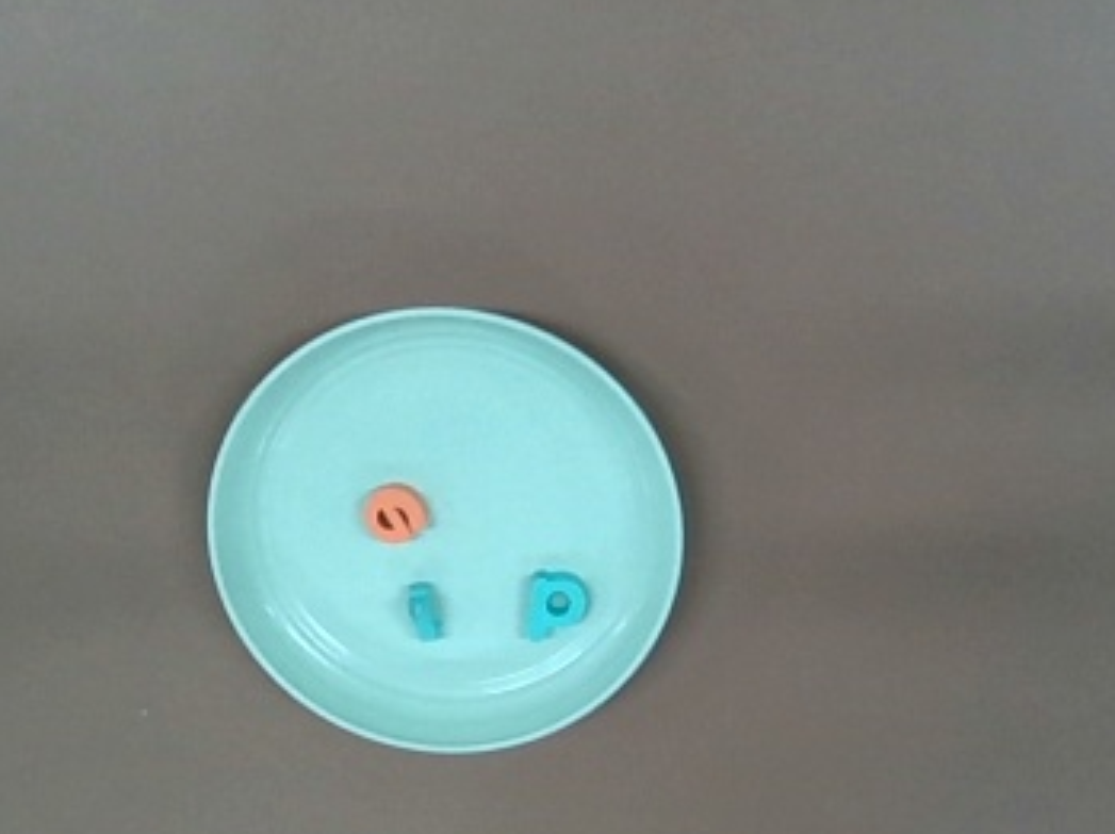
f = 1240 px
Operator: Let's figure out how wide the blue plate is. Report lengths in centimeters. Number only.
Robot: 19.8
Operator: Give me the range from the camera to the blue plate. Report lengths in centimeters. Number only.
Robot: 55.1
